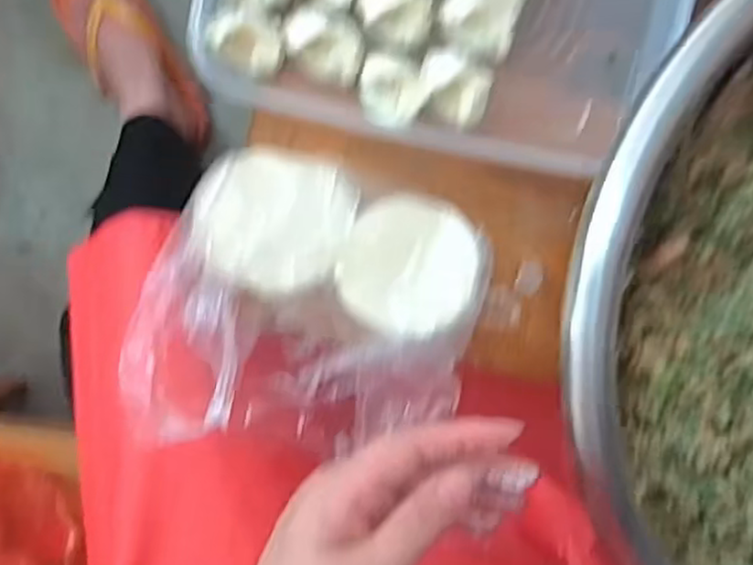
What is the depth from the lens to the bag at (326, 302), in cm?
38.4
